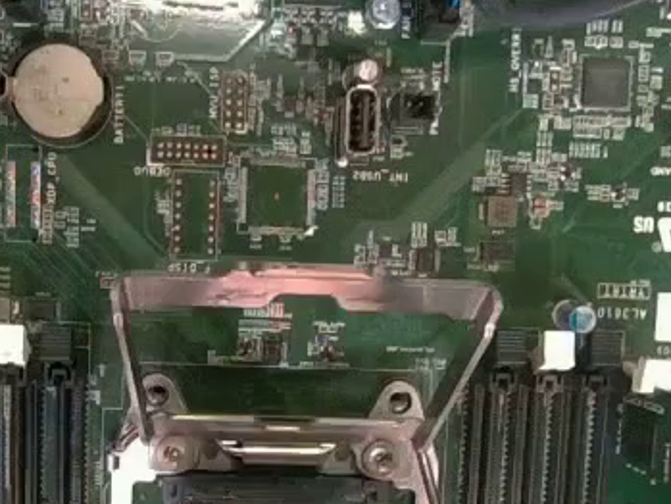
| point (x=489, y=95)/the motherboard socket at (x=293, y=501) farther from lens | point (x=489, y=95) |
| point (x=475, y=177)/point (x=668, y=501) farther from lens | point (x=475, y=177) |
| measured depth of point (x=600, y=112) (cm) | 19 |
| point (x=247, y=60) depth (from camera) (cm) | 18 |
| point (x=350, y=458) z distance from camera (cm) | 17 |
| the motherboard socket at (x=293, y=501)–point (x=475, y=177) distance (cm) | 9 |
| point (x=29, y=97) camera depth (cm) | 16 |
